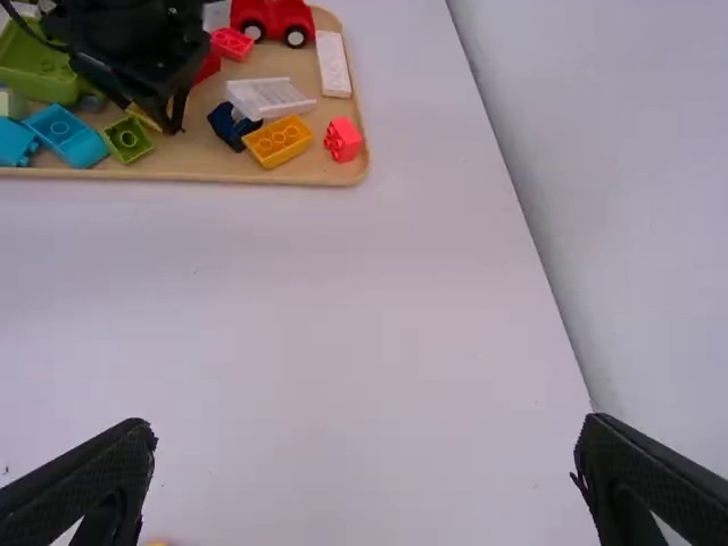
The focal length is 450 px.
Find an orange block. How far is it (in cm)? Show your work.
Position in the image: (279, 141)
Endpoints: (270, 123), (290, 160)
Span in pixels = √((290 − 270)² + (160 − 123)²) = 42 px
True span ≈ 4.0 cm
Distance = focal length × true span ÷ span in pixels = 450 × 4.0 ÷ 42 = 42.9 cm
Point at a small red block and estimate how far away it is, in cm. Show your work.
Position in the image: (342, 139)
Endpoints: (330, 122), (355, 158)
Span in pixels = √((355 − 330)² + (158 − 122)²) = 44 px
True span ≈ 4.4 cm
Distance = focal length × true span ÷ span in pixels = 450 × 4.4 ÷ 44 = 45.0 cm
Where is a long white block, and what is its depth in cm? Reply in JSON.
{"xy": [333, 63], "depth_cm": 50.7}
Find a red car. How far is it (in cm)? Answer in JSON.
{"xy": [271, 19], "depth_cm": 49.3}
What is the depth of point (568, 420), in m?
0.410
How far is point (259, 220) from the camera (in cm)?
41.0
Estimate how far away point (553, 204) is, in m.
0.498
